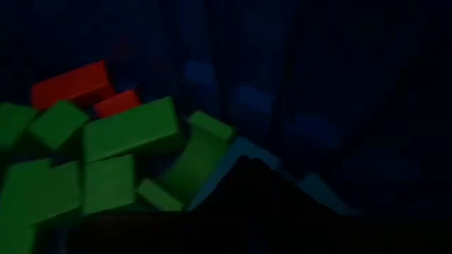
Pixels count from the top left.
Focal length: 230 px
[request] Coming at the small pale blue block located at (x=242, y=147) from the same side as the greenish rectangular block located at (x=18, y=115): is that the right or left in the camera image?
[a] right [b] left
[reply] b
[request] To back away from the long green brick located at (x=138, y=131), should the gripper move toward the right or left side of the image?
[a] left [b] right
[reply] b
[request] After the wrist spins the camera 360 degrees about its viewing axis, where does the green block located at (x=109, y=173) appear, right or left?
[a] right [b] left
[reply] b
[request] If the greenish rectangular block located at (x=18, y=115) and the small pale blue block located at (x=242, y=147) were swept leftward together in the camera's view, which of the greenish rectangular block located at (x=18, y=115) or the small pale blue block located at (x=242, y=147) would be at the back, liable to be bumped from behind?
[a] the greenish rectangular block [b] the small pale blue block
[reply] b
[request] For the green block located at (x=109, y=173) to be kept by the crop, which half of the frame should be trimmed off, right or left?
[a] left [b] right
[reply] b
